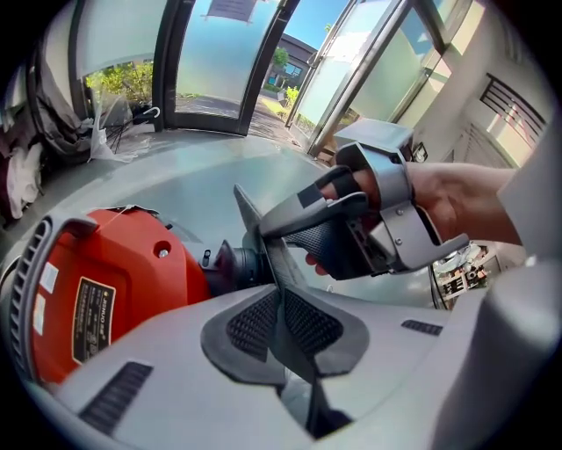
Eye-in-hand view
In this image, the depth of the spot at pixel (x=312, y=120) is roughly 50.6 inches.
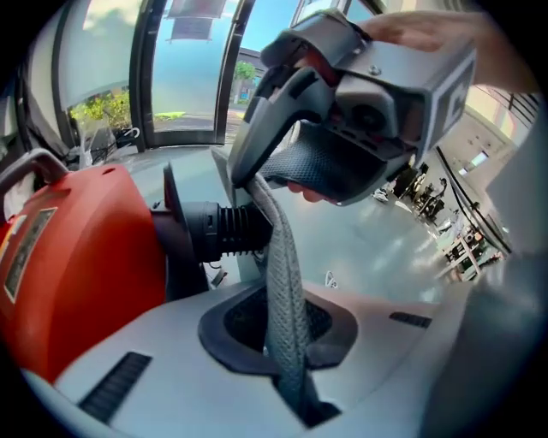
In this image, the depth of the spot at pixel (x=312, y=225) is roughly 28.4 inches.
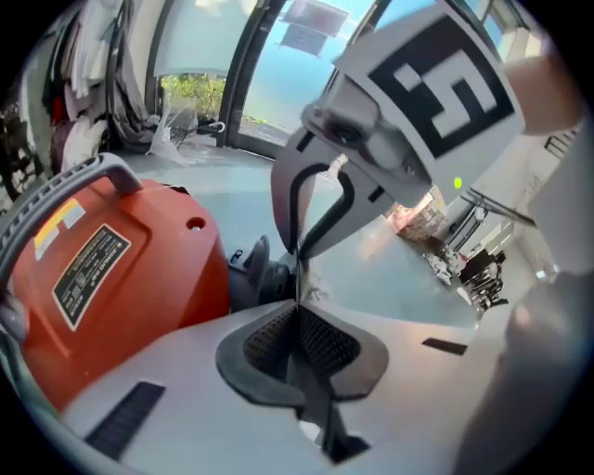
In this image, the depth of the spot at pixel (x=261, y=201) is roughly 31.0 inches.
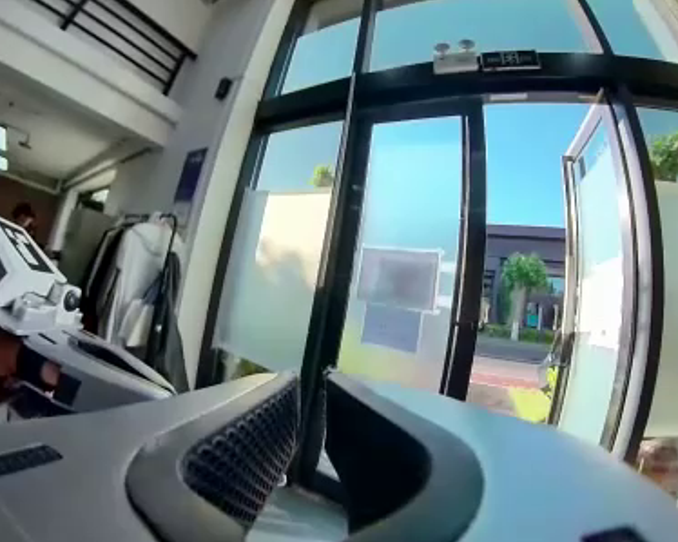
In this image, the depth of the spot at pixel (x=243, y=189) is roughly 78.2 inches.
